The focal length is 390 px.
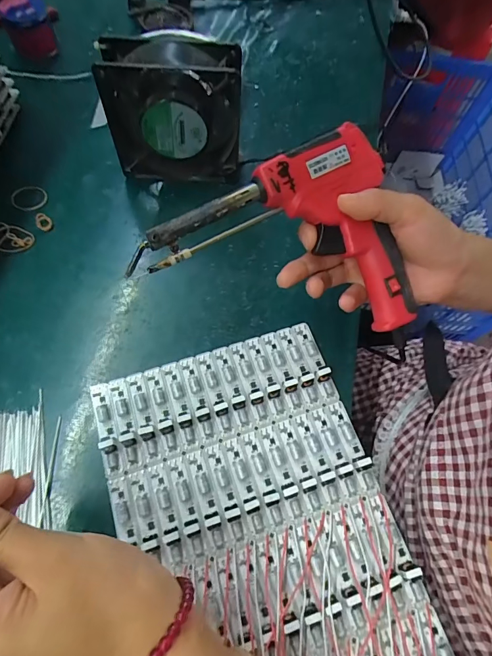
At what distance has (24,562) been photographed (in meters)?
0.18

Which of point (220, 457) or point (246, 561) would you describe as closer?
point (246, 561)

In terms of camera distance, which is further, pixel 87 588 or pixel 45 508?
pixel 45 508

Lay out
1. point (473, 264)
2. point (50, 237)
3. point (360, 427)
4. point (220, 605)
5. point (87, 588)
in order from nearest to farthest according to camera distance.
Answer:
point (87, 588), point (220, 605), point (473, 264), point (50, 237), point (360, 427)

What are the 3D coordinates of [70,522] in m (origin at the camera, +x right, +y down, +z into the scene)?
(-0.127, 0.142, 0.286)

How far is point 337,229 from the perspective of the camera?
0.935ft

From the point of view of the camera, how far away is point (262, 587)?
270 millimetres

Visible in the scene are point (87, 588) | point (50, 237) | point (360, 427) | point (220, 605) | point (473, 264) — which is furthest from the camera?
point (360, 427)

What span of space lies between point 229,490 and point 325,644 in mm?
114

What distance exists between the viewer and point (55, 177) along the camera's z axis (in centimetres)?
41.4

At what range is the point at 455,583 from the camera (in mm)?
278

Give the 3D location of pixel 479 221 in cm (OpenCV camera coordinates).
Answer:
(62.7, -28.5, 105.8)

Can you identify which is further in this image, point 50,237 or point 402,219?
point 50,237

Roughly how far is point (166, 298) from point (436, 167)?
1.28 metres

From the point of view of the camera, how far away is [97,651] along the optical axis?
174 mm

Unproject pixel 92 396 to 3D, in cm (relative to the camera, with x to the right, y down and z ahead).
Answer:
(-12.5, 5.6, 32.2)

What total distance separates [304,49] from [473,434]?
0.51 m

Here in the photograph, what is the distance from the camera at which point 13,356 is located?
330 millimetres

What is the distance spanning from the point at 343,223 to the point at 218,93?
0.528 feet

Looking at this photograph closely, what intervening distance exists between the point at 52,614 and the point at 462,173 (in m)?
1.43

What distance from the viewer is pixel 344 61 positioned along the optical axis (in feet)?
1.70

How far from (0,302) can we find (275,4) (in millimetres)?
515

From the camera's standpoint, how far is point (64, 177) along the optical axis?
41.4 centimetres
